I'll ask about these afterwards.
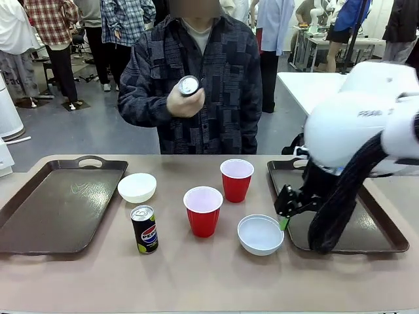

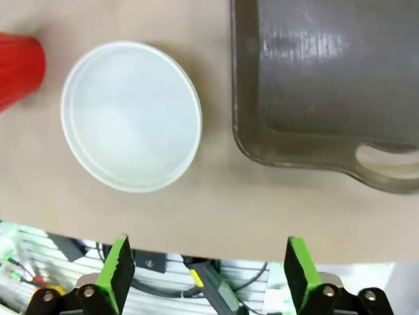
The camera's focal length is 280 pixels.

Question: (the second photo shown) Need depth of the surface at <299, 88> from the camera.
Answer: I'd estimate 20.9 cm.

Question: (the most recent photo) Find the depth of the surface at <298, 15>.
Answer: 18.7 cm.

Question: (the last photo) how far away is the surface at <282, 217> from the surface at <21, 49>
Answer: They're about 29.1 cm apart.

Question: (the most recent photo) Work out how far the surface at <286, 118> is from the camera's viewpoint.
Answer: Looks like 22.0 cm.

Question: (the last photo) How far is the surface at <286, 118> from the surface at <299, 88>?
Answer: Just about 2.6 cm.

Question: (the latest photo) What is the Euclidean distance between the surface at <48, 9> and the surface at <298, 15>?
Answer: 22.9 cm

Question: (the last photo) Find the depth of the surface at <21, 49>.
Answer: 19.8 cm from the camera.

